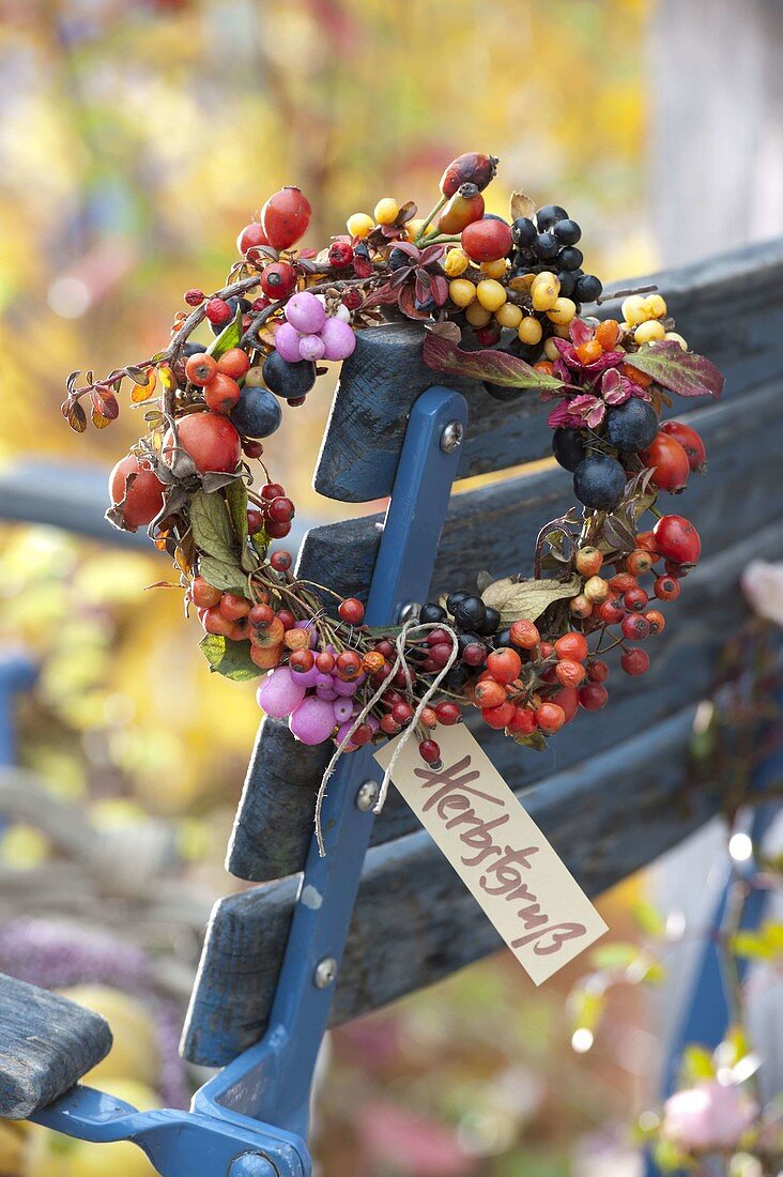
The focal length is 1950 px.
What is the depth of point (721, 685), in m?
0.999
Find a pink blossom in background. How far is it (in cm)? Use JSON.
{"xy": [708, 1117], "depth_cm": 95.4}
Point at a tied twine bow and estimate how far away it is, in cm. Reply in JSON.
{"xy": [363, 715], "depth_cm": 67.2}
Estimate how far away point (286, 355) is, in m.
0.665
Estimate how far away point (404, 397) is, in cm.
69.8
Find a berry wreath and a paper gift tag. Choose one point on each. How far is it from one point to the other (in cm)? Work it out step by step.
Berry wreath: at (510, 355), depth ≈ 68.5 cm
Paper gift tag: at (495, 851), depth ≈ 71.0 cm
Gap across the image ≈ 17.7 cm
Depth gap = 71.0 - 68.5 = 2.5 cm
Total distance = √(gap across the image² + depth gap²) = √(17.7² + 2.5²) = 17.9 cm
